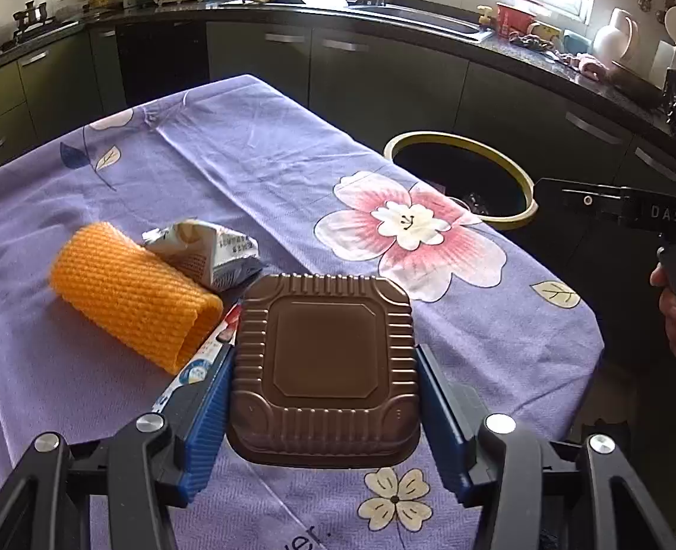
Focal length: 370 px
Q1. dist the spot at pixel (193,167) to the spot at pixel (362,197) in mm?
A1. 175 mm

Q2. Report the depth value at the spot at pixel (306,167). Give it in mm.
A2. 354 mm

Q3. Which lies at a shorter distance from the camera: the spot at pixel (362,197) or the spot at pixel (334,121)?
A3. The spot at pixel (362,197)

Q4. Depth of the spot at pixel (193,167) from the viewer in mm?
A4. 342 mm

